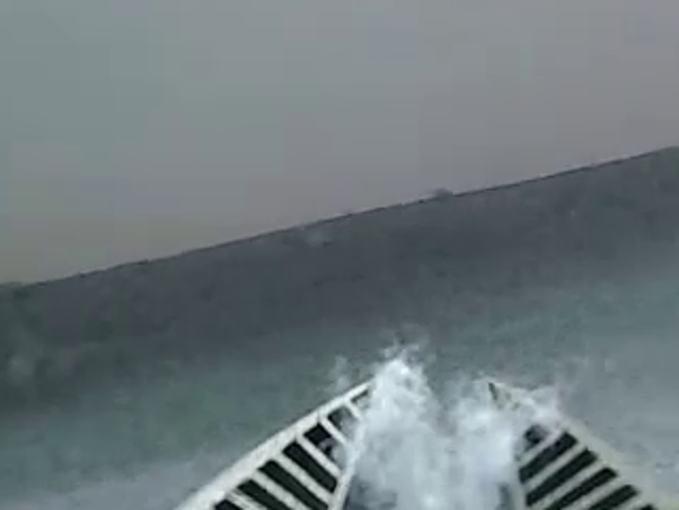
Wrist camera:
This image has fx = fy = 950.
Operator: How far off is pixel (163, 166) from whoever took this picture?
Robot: ~52 centimetres
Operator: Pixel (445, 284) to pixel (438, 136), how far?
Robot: ~11 centimetres
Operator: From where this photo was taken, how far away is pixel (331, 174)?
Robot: ~55 centimetres
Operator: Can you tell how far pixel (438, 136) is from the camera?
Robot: ~55 centimetres
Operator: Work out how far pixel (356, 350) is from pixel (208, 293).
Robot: ~9 centimetres
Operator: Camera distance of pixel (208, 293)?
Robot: ~50 centimetres
